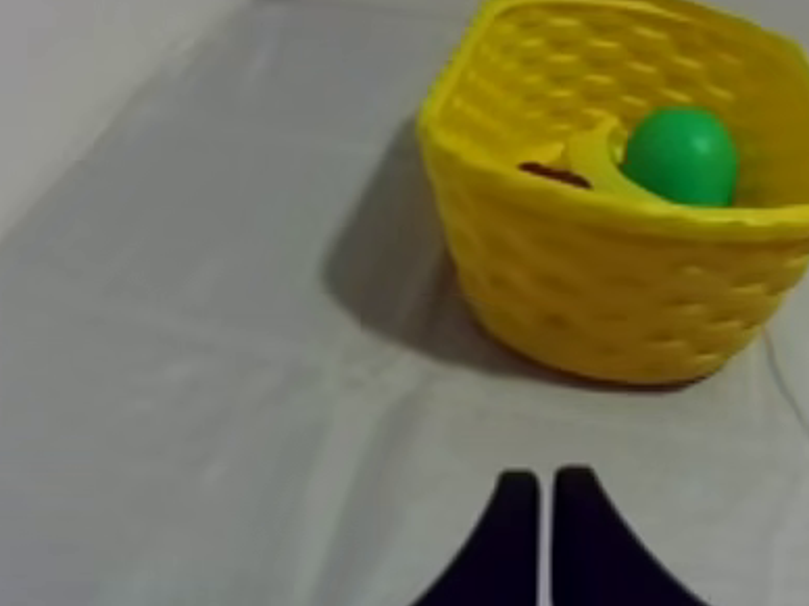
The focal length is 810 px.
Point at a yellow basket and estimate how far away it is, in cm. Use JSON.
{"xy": [630, 280], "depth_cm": 32.2}
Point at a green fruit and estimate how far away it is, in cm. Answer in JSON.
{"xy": [680, 157], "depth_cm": 43.9}
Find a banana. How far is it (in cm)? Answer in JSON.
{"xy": [593, 157], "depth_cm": 45.8}
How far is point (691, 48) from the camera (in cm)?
49.0
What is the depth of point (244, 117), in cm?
54.2
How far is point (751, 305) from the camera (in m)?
0.339
